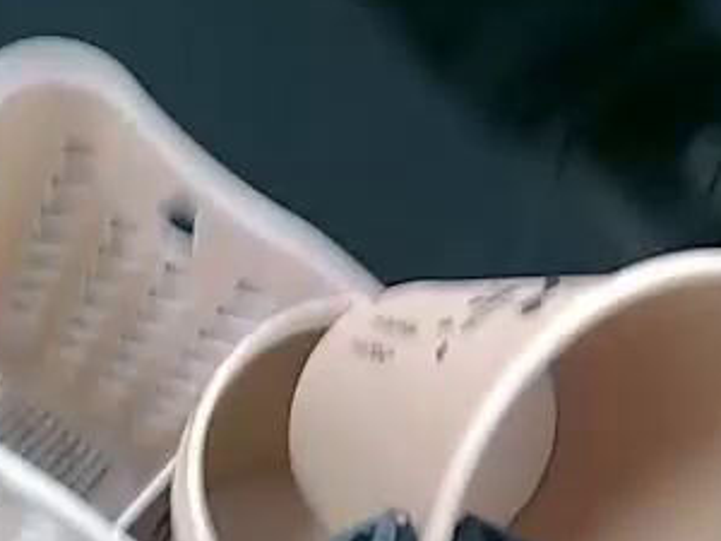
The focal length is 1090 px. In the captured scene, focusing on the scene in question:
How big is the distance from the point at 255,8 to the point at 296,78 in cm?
3.3

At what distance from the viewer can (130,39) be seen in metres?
0.429

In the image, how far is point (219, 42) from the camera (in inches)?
17.47

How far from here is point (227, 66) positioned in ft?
1.443

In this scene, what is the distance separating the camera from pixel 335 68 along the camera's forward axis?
46.0cm

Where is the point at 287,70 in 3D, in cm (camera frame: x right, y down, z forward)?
(-2.8, -7.8, 45.0)

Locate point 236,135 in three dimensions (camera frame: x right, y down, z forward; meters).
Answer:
(-0.046, -0.050, 0.429)

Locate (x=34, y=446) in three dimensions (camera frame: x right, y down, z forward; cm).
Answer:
(-10.0, 5.5, 35.4)

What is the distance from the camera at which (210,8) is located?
17.64 inches

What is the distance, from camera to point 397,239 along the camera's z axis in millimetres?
436

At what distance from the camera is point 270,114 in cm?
43.8

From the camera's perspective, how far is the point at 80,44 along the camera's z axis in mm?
420

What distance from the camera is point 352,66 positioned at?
46.4 cm
